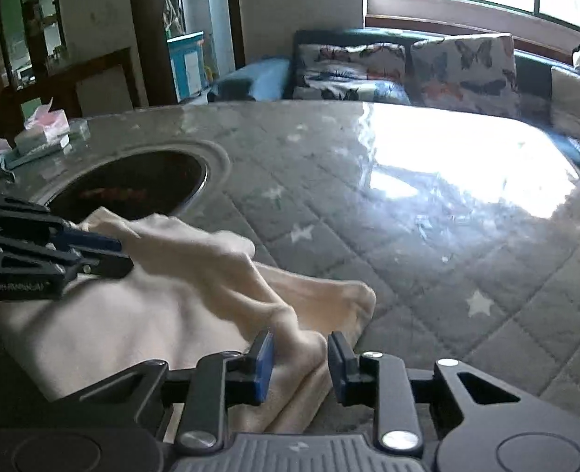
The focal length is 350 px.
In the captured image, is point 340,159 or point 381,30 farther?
point 381,30

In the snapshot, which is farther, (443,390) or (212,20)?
(212,20)

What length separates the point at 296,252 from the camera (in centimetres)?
26.8

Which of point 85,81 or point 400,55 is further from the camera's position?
point 85,81

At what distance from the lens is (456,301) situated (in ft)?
0.69

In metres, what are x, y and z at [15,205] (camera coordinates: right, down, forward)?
(-0.212, -0.028, 0.204)

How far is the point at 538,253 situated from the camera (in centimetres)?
23.9

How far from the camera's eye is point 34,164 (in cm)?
53.3

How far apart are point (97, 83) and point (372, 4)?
220.2 centimetres

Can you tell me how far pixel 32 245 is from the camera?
0.574 feet

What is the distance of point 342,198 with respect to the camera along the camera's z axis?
0.33 metres

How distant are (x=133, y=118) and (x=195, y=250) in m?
0.57

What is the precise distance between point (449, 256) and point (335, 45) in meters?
1.94

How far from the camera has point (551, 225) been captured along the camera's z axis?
10.58 inches

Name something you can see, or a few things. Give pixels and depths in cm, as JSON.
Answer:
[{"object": "garment", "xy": [187, 301], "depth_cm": 17.7}]

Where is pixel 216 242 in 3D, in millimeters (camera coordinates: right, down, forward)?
(-49, 4, 225)

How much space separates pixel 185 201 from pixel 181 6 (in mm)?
4168

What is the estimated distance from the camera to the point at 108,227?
0.27 metres
